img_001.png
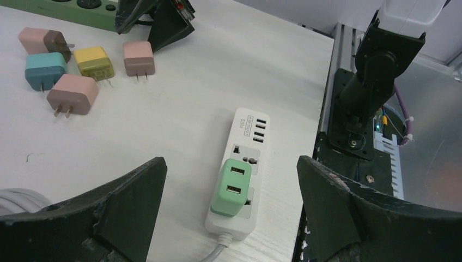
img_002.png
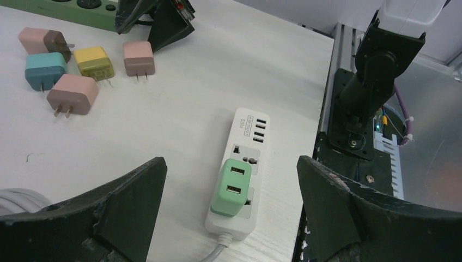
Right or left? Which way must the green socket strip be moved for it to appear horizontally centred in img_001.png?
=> Right
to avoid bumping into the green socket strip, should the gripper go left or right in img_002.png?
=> Right
